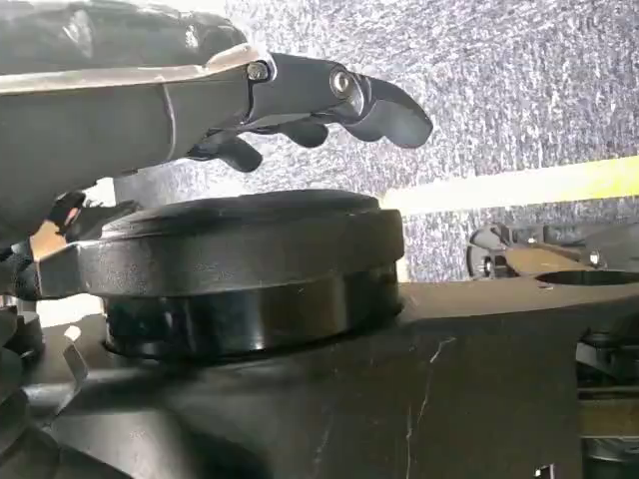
Query: Give me the range from the camera to point (113,241). Round it.
Result: Roughly 10 cm
Query: Depth-wise, point (341,152) or point (409,391): which comes first?
Result: Point (409,391)
Query: Given point (385,233) and point (549,167), return the one farther from the camera.
Result: Point (549,167)
Query: How far apart, point to point, are point (370,257) and point (309,393)? Round it.
Result: Roughly 4 cm
Query: What's the camera depth reading for point (370,257)? Round it.
Result: Roughly 12 cm
Query: Where along the depth axis is point (309,393), counting from the camera? Round it.
Result: Roughly 10 cm
